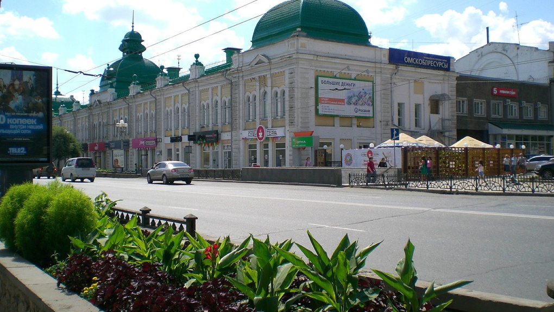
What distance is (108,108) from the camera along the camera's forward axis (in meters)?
68.2

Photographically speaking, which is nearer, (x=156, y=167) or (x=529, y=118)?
(x=156, y=167)

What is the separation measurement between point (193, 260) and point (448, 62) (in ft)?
150

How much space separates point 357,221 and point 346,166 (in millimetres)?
23384

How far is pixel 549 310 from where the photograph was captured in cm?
318

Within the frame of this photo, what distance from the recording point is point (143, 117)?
60.1m

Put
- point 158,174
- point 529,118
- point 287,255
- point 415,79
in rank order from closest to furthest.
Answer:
point 287,255
point 158,174
point 415,79
point 529,118

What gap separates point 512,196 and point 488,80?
3301 centimetres

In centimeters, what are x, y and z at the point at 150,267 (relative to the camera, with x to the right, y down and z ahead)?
(-111, 98, 465)

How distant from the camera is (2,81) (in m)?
9.13

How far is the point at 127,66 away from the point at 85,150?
1927 centimetres

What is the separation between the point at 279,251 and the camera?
3.88 meters

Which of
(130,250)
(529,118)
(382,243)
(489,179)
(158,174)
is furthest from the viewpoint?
(529,118)

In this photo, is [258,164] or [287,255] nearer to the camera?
[287,255]

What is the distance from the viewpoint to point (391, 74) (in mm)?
42719

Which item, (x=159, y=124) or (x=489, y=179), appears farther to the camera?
(x=159, y=124)

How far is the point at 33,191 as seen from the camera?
691 cm

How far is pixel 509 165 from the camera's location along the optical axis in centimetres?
3406

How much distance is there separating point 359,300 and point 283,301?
60 centimetres

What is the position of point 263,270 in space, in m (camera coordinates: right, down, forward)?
(-0.09, 0.79, 3.62)

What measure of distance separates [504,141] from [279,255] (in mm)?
51832

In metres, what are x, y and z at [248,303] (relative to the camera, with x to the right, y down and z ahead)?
(-0.20, 1.02, 3.68)

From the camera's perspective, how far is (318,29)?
4038cm
